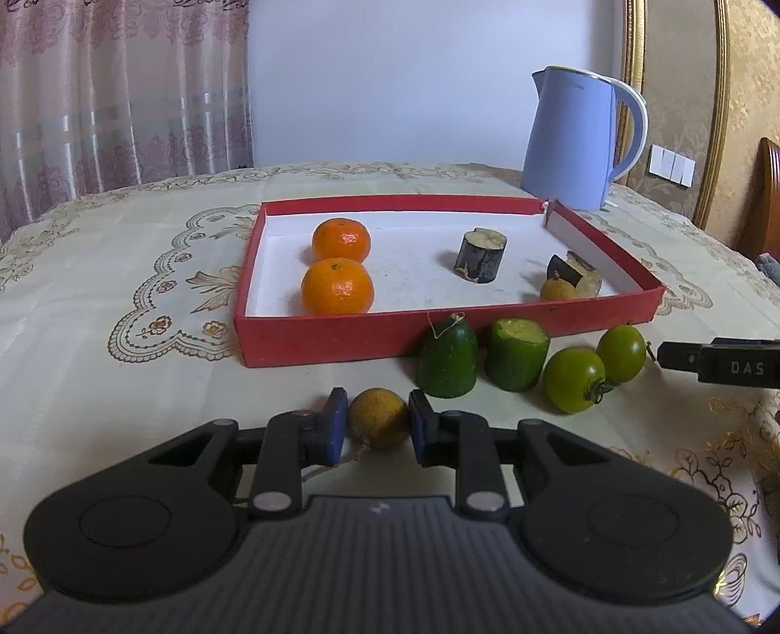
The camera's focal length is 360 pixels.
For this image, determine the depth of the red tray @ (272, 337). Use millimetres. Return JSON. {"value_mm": 179}
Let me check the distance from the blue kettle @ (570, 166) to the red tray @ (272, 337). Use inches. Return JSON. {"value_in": 20.6}
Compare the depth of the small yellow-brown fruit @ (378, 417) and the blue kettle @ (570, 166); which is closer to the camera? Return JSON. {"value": "small yellow-brown fruit"}
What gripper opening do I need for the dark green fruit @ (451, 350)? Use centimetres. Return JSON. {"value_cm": 2.9}
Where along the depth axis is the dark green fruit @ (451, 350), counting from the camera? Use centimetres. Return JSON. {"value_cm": 17.3}
